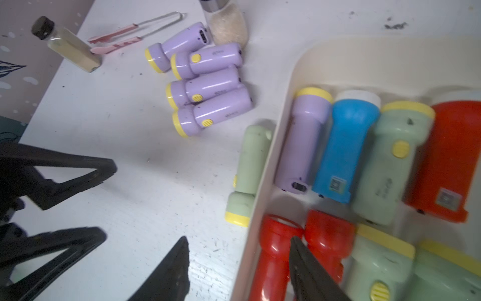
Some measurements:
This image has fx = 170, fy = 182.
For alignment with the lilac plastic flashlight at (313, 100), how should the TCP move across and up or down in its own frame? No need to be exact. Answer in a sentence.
Aligning the claw with the lilac plastic flashlight at (313, 100) in the gripper's frame takes 9 cm to the right and 5 cm up.
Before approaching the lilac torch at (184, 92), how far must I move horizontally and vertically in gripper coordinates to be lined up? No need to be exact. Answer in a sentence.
The in-plane displacement from the gripper axis to the lilac torch at (184, 92) amounts to 9 cm to the left and 4 cm up.
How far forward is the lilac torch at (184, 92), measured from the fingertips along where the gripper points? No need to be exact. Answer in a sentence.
Measured along the approach axis, the fingertips are short of the lilac torch at (184, 92) by 22 cm.
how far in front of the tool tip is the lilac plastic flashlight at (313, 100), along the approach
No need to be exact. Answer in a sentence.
The approach-axis offset between the TCP and the lilac plastic flashlight at (313, 100) is 14 cm.
